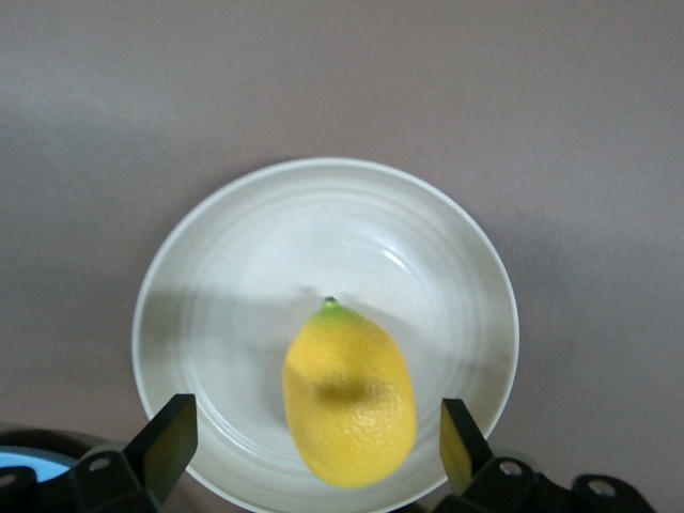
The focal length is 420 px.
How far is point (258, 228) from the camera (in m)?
0.210
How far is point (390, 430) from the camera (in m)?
0.178
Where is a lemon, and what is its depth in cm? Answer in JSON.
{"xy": [348, 398], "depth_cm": 17.7}
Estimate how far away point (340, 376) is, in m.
0.181
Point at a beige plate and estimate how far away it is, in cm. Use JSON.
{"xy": [268, 246], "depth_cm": 21.5}
